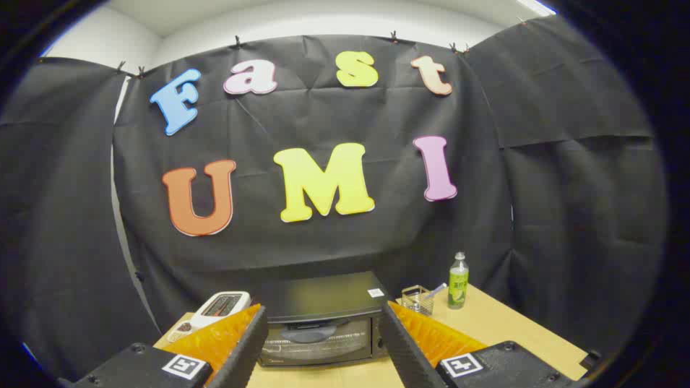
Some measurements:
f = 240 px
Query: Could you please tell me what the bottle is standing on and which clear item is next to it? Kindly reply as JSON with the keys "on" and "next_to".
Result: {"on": "table", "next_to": "clear container"}
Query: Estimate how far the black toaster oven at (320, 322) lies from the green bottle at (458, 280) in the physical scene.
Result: Approx. 43.7 cm
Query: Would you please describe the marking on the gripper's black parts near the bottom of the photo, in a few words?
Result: Black-and-white square markers
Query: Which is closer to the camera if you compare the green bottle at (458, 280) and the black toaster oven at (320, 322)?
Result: The black toaster oven
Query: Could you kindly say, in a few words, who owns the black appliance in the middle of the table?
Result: Can't tell from the photo
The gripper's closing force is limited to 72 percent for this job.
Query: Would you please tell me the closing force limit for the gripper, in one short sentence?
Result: The closing force limit is 72 percent.
